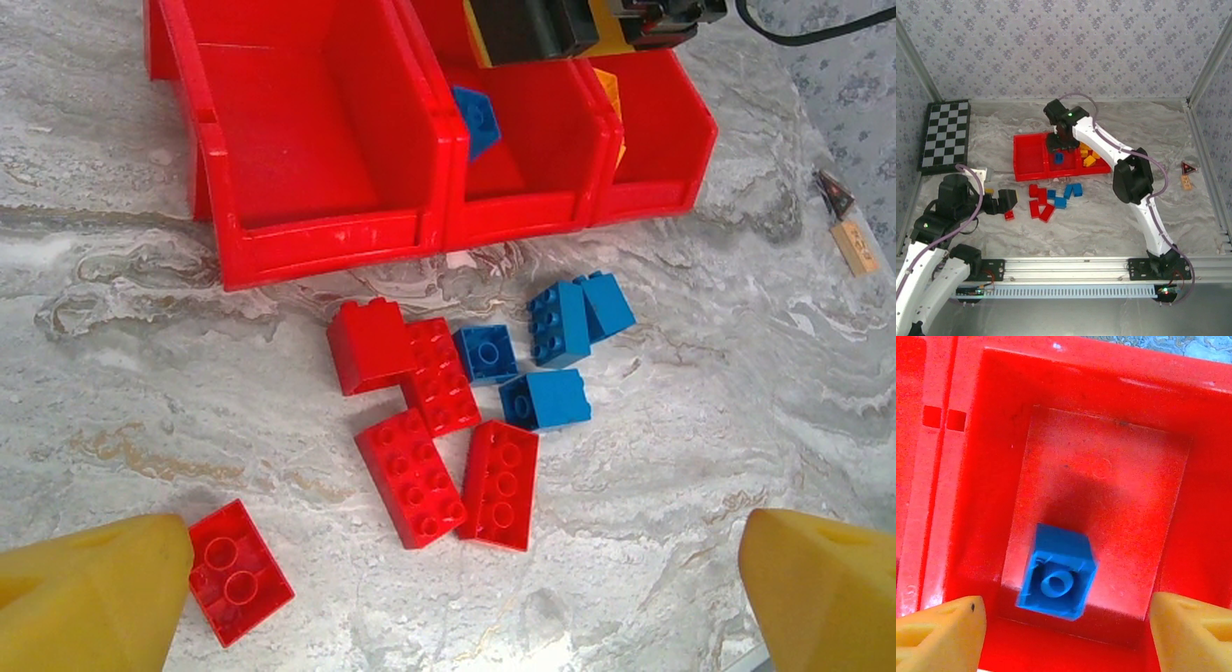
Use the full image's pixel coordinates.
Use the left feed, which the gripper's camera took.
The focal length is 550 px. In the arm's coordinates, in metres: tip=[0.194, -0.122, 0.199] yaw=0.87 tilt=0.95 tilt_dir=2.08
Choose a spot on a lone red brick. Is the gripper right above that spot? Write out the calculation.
Lone red brick: at (238, 570)
Where the gripper would land: (279, 564)
Gap right in the image ≈ -0.019 m
Gap up in the image ≈ -0.003 m
Image right, in the arm's axes = (cos(yaw), sin(yaw)) = (cos(0.87), sin(0.87)) = (0.645, 0.764)
Image up, in the arm's axes = (-sin(yaw), cos(yaw)) = (-0.764, 0.645)
Move = gap right × image right + gap up × image up = -0.019 × (0.645, 0.764) + (-0.003) × (-0.764, 0.645) = (-0.010, -0.016) m
Goal = tip + move = (0.194, -0.122) + (-0.010, -0.016) = (0.184, -0.138) m
Length of the move = √((-0.010)² + (-0.016)²) = 0.019 m
Lined up (within 0.02 m)? 0.019 < 0.02, so yes
